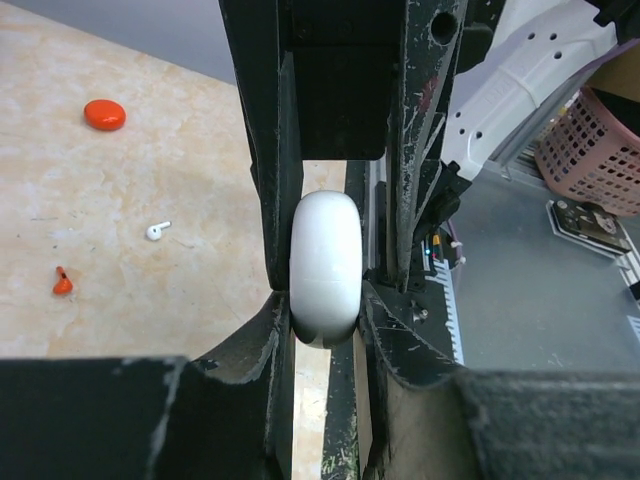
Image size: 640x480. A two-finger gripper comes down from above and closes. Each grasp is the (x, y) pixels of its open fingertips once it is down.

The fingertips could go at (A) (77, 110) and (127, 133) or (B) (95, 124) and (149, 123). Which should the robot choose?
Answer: A

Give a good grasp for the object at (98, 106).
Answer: [[75, 118], [134, 120]]

